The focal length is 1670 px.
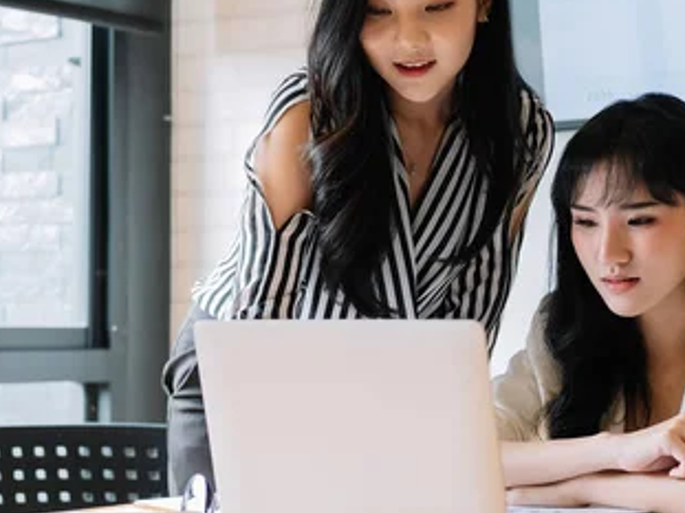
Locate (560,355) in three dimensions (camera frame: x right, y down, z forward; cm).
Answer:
(28, 12, 211)

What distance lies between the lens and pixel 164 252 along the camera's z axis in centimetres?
390

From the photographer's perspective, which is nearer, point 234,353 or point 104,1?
point 234,353

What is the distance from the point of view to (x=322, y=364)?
148 centimetres

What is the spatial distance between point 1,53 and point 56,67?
0.63ft

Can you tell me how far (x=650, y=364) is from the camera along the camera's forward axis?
6.87 feet

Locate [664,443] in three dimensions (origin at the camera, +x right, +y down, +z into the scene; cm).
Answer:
(33, 19, 169)

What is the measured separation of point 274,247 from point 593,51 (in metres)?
1.19

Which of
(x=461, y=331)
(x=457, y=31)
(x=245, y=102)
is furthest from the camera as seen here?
(x=245, y=102)

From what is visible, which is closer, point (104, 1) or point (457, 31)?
point (457, 31)

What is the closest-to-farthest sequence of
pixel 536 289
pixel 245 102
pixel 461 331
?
pixel 461 331, pixel 536 289, pixel 245 102

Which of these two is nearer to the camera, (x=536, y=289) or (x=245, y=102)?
(x=536, y=289)

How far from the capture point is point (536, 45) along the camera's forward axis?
123 inches

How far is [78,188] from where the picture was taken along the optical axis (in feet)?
12.6

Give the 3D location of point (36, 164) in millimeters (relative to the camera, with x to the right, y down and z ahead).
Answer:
(-683, -206, 3709)

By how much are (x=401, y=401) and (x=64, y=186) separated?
2.47m

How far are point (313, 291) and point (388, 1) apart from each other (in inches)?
14.8

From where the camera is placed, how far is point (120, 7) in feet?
12.4

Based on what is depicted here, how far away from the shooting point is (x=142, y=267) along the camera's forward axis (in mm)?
3861

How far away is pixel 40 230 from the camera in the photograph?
3.72 m

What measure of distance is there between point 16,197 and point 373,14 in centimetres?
175

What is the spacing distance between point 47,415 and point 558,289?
1.91 metres

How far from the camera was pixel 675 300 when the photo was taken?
2.07m
